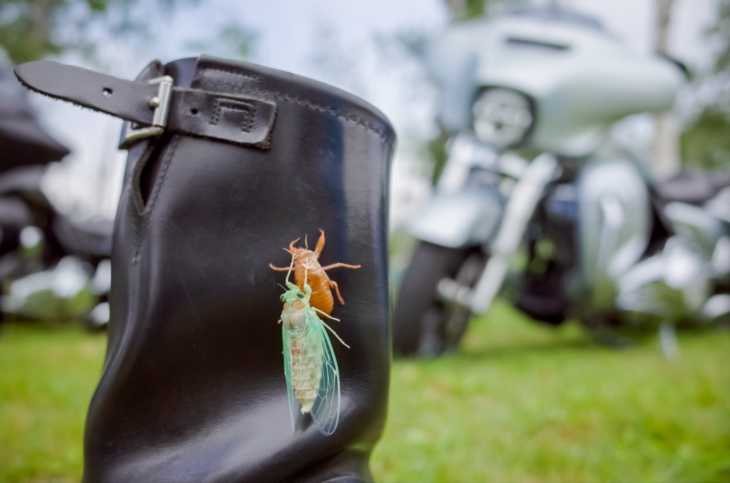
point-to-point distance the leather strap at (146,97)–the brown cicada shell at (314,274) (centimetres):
9.4
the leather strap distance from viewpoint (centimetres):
24.2
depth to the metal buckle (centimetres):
24.2
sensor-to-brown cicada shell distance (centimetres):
23.7
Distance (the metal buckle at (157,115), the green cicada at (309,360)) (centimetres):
11.0
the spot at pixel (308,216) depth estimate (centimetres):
24.8
